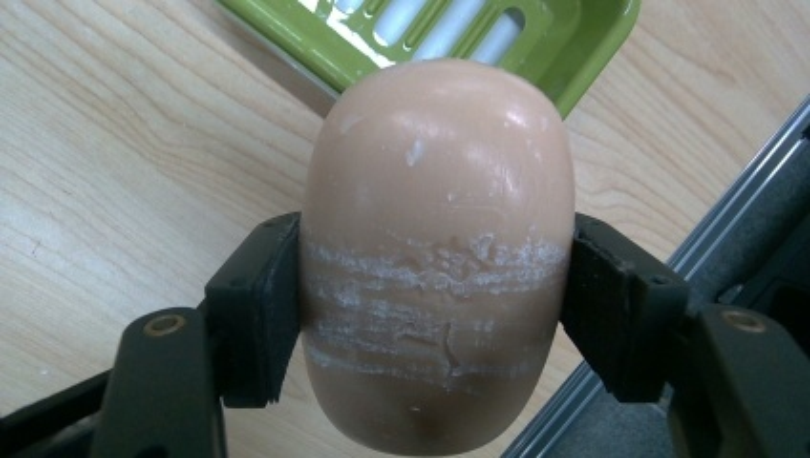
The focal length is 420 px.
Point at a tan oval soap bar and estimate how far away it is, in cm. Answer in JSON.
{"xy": [436, 214], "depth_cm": 6.6}
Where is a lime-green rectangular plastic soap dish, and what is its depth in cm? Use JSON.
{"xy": [553, 41], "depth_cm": 15.4}
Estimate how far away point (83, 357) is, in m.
0.17
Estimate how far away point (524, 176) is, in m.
0.07
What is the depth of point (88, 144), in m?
0.15
